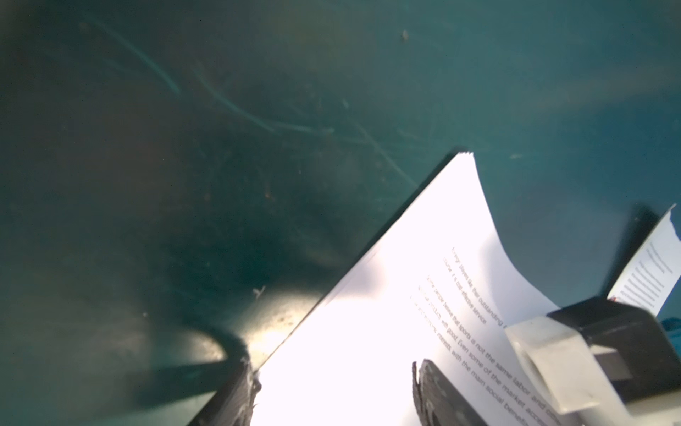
Q1. Which side would I find the document near <429, 299> on relative to my fingers, left or right?
A) right
B) left
A1. A

Q2. Can you tell how far the document near <429, 299> is from the camera?
A) 0.13 metres
B) 0.06 metres
C) 0.03 metres
A2. A

